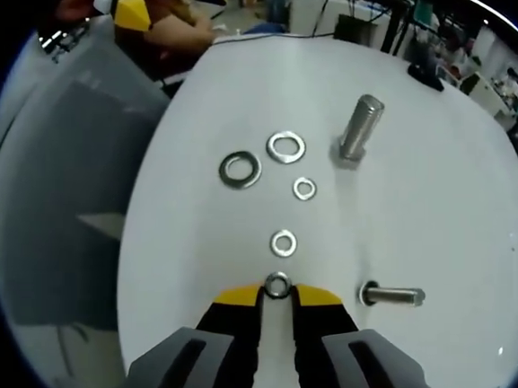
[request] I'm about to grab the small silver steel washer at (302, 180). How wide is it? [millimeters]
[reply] 19 millimeters
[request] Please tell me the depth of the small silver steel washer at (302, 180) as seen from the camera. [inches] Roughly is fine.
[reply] 6 inches
